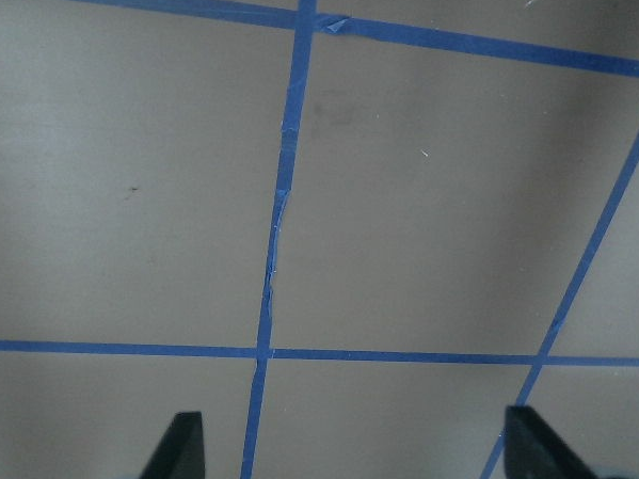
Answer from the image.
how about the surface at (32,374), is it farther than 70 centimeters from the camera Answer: No
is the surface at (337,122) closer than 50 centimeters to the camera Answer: Yes
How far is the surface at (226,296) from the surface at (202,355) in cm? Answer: Straight line: 5.8 centimeters.
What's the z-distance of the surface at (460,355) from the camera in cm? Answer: Maybe 40.6 centimeters.
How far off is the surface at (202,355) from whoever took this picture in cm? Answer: The depth is 37.2 centimeters.
